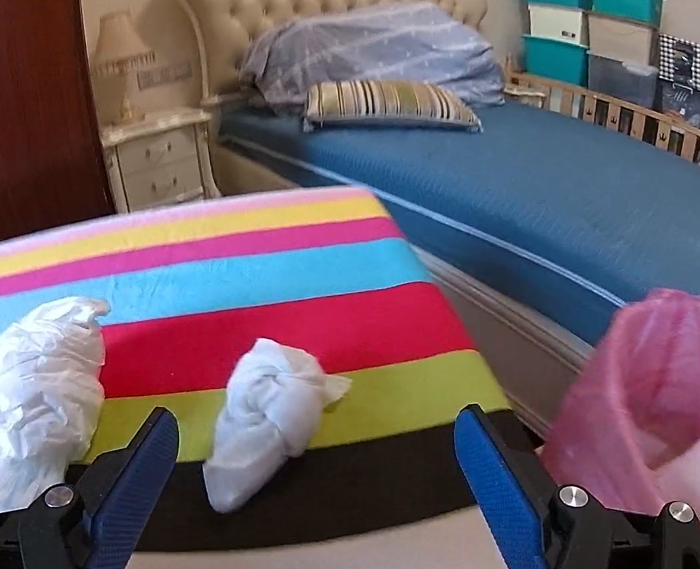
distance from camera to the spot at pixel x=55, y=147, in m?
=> About 0.568 m
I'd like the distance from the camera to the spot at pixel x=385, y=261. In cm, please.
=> About 30.2 cm
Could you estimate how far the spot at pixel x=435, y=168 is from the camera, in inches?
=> About 35.4 in
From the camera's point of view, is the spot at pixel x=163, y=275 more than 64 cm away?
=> No
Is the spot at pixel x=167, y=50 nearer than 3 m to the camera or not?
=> Yes
